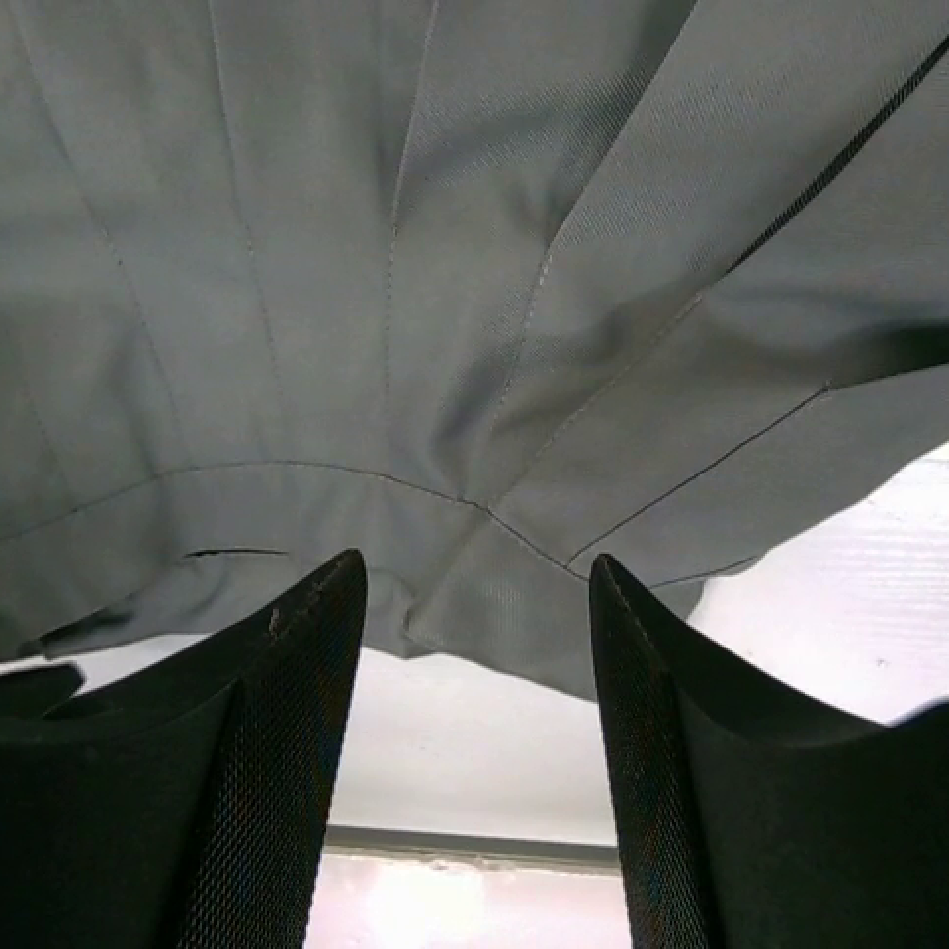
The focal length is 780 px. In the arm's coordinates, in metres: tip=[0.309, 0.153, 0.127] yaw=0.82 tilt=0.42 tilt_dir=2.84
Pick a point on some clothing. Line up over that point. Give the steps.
Clothing: pixel (481, 295)
Where the gripper would land: (553, 374)
Offset right in the image ≈ -0.023 m
Offset up in the image ≈ 0.024 m
Image right, in the arm's axes = (cos(yaw), sin(yaw)) = (cos(0.82), sin(0.82)) = (0.682, 0.731)
Image up, in the arm's axes = (-sin(yaw), cos(yaw)) = (-0.731, 0.682)
Move = offset right · image right + offset up · image up = -0.023 · (0.682, 0.731) + 0.024 · (-0.731, 0.682) = (-0.033, 0.000) m
Target = tip + move = (0.309, 0.153) + (-0.033, 0.000) = (0.276, 0.153) m
Distance to move = √((-0.033)² + 0.000²) = 0.033 m
Lined up before the move (within 0.02 m)? 0.033 ≥ 0.02, so no
